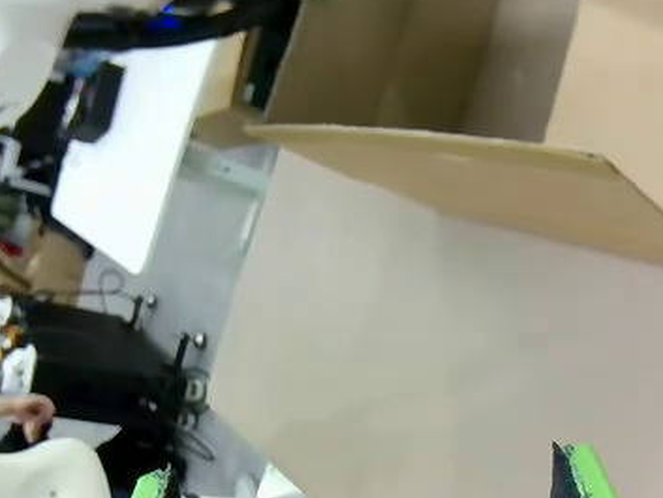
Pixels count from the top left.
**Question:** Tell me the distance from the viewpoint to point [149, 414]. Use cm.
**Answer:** Depth: 291.6cm.

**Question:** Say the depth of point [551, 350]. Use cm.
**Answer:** Roughly 53.3cm.

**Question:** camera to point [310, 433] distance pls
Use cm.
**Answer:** The depth is 76.4cm.

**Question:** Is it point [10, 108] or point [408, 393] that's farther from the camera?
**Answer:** Point [408, 393] is farther.

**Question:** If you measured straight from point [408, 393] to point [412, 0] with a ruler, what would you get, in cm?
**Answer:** It's about 37.8cm.

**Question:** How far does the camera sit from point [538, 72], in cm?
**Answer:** Estimated at 61.6cm.

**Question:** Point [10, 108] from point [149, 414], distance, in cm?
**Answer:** Roughly 276.4cm in a straight line.

